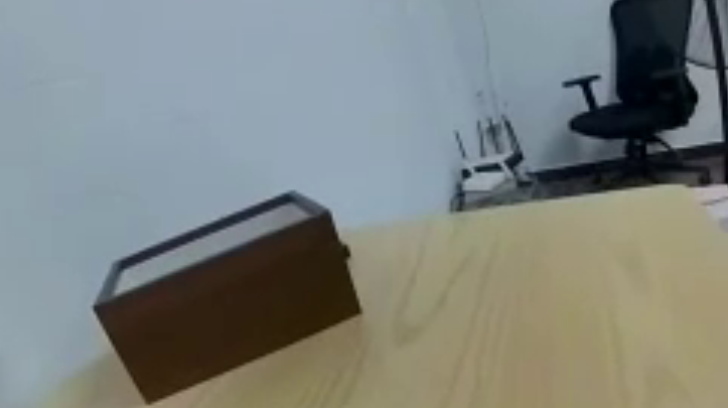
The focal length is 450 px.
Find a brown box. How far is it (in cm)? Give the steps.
Location: (255, 282)
Endpoints: (113, 340), (338, 245)
Size in pixels = sqrt((338 - 113)^2 + (340 - 245)^2) = 244 px
True size: about 19.9 cm
Distance = focal length * true size / size in pixels = 450 * 19.9 / 244 = 36.7 cm
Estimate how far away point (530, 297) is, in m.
0.34
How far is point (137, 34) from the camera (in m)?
0.60
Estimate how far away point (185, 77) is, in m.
0.68
